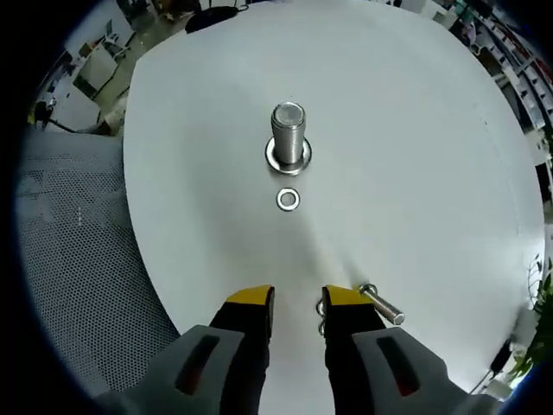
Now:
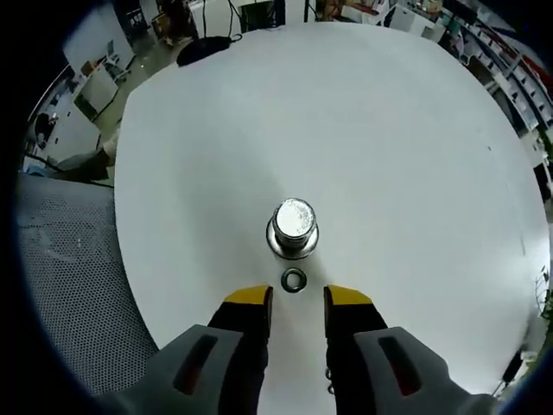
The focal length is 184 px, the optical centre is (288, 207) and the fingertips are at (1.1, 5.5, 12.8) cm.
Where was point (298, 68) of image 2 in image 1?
[301, 36]
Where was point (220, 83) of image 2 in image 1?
[227, 48]
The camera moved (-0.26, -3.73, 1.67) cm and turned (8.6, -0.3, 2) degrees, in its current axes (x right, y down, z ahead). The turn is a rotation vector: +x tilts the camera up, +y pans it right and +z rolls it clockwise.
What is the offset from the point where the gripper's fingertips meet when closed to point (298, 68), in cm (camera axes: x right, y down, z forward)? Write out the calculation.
In image 1: (301, 36)
Lens distortion: too large to triangulate
Depth ≈ 20.6 cm
Right of the camera ≈ 1.4 cm
Down from the camera ≈ -19.8 cm
Offset = (right, down, depth) − fingertips = (1.4, -19.8, 20.6) − (1.1, 5.5, 12.8) = (0.3, -25.3, 7.8) cm
Would the fingertips close on that exact spot? no
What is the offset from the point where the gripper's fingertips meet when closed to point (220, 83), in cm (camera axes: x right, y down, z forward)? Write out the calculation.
In image 1: (227, 48)
Lens distortion: too large to triangulate
Depth ≈ 20.0 cm
Right of the camera ≈ -9.5 cm
Down from the camera ≈ -17.4 cm
Offset = (right, down, depth) − fingertips = (-9.5, -17.4, 20.0) − (1.1, 5.5, 12.8) = (-10.6, -22.9, 7.2) cm
Would the fingertips close on that exact spot? no
